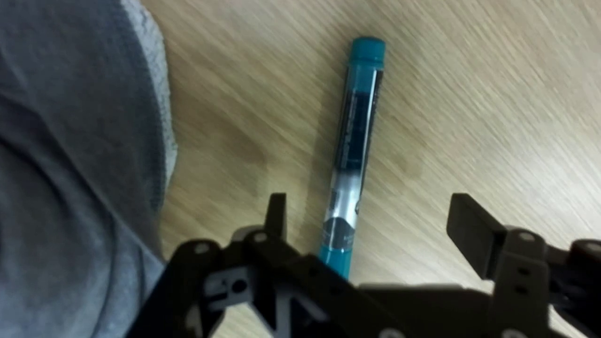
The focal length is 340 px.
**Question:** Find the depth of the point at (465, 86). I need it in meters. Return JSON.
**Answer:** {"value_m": 0.161}

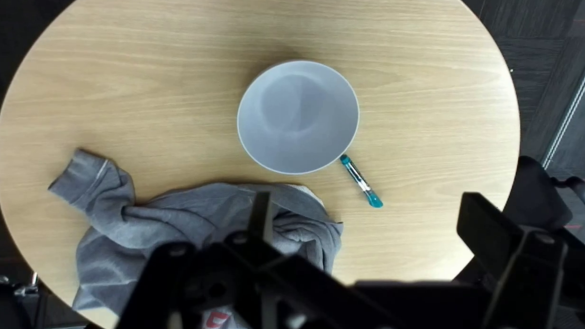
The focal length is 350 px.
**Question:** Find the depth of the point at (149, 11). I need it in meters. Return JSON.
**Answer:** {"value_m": 0.439}

